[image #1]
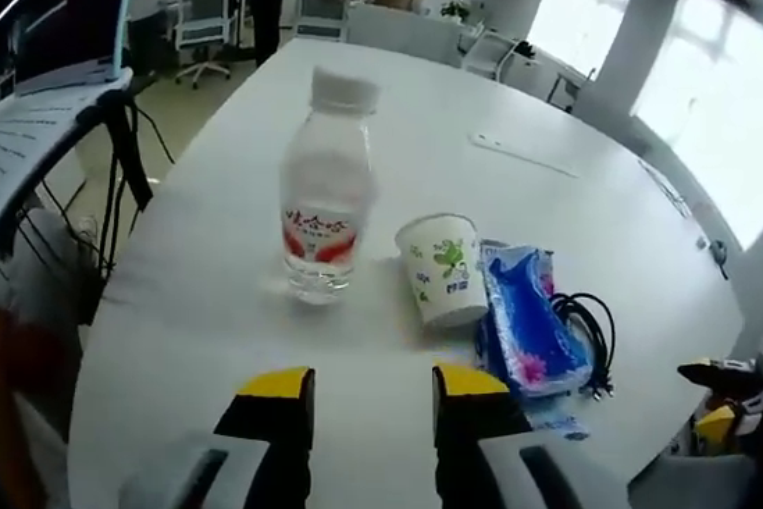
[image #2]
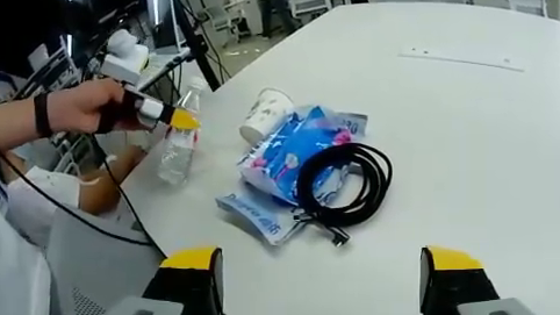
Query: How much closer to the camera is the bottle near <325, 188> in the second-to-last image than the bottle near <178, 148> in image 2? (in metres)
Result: 0.20 metres
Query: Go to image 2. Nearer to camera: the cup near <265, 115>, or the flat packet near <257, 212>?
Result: the flat packet
